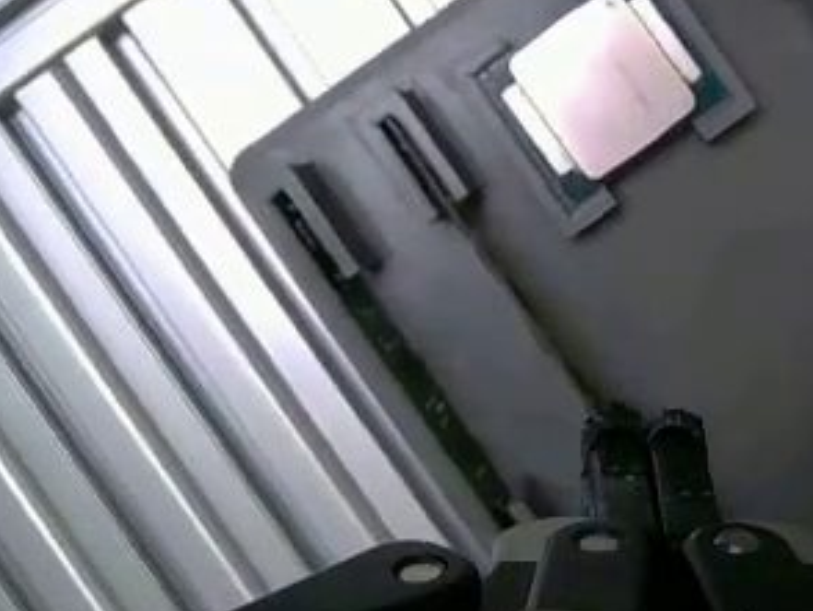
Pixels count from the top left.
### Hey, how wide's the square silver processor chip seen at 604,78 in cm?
4.9

